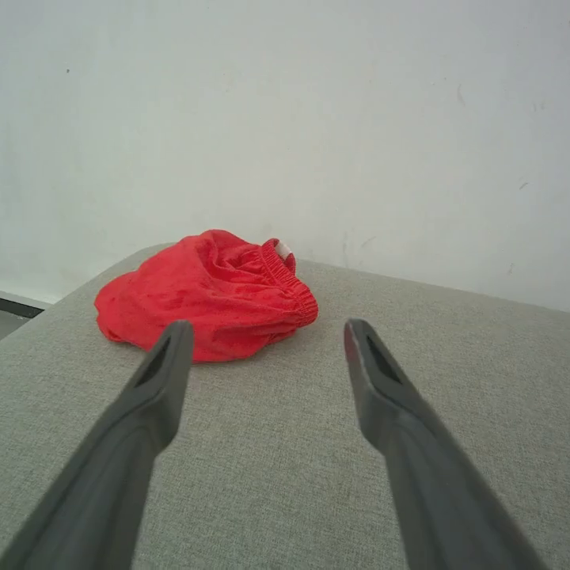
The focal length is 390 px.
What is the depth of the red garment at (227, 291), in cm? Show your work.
True span ≈ 17.8 cm
Edges: (128, 342), (294, 258)
Span in the image = √((294 − 128)² + (342 − 258)²) = 186 px
Depth = focal length × true span / span in the image = 390 × 17.8 / 186 = 37.3 cm
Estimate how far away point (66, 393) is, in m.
0.301
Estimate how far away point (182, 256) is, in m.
0.355
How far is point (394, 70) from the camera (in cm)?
53.7
